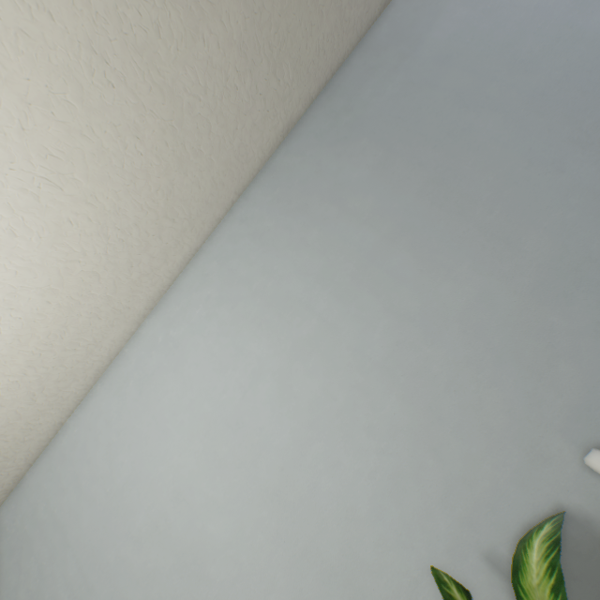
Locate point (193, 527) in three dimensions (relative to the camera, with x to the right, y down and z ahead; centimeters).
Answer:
(-46, 99, 131)

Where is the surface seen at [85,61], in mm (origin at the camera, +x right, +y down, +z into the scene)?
(-578, -643, 809)

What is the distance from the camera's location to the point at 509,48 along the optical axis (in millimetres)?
1248

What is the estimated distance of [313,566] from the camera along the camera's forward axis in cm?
113

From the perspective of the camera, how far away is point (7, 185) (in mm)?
849

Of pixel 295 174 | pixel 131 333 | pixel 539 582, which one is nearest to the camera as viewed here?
pixel 539 582

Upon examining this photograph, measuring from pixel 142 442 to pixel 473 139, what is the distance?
202 centimetres

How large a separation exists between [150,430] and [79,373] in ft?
1.50

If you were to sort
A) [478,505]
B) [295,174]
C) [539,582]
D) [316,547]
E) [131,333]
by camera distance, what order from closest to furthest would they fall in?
[539,582], [478,505], [316,547], [295,174], [131,333]

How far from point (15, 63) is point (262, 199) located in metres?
0.92

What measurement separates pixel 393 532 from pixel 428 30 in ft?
6.92

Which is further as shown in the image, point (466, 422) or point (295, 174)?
point (295, 174)

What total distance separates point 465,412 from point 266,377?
781 mm

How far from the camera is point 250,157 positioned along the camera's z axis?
4.70 feet

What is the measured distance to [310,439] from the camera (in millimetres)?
1218

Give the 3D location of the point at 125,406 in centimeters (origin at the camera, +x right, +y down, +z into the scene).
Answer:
(-89, 54, 153)

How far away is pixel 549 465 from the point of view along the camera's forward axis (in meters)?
0.97

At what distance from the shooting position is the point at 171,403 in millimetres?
1452

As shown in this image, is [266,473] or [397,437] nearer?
[397,437]

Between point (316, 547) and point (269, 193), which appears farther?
point (269, 193)

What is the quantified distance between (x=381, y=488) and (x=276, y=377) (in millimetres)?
578

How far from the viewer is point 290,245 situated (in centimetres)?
140

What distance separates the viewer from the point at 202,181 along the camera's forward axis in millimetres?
1320
